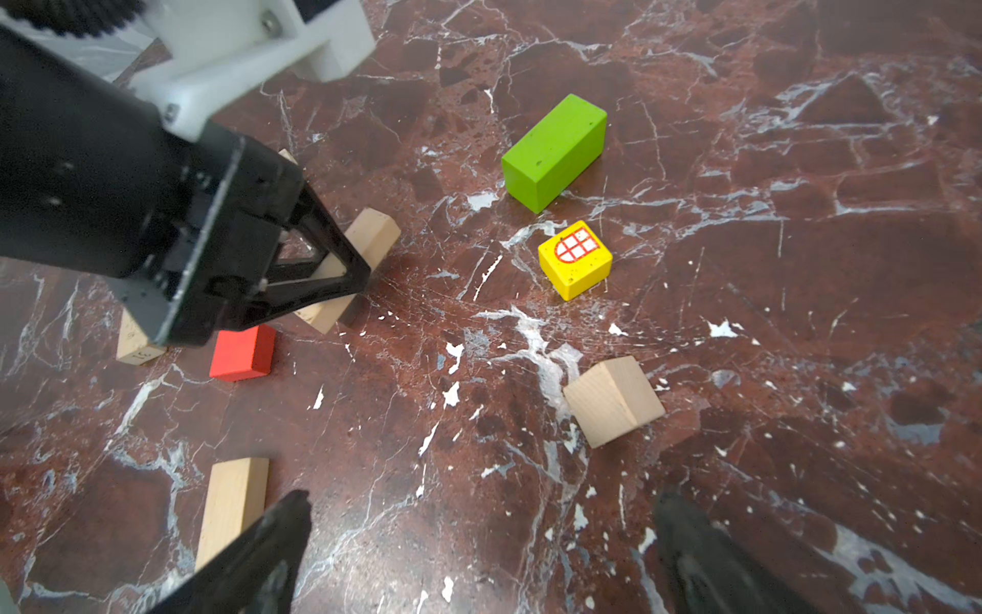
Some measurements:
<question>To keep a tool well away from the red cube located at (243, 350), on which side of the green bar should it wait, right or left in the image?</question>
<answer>right</answer>
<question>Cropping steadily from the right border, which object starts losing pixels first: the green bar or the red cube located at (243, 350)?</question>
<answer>the green bar</answer>
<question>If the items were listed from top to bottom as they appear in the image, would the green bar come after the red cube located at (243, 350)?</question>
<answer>no</answer>
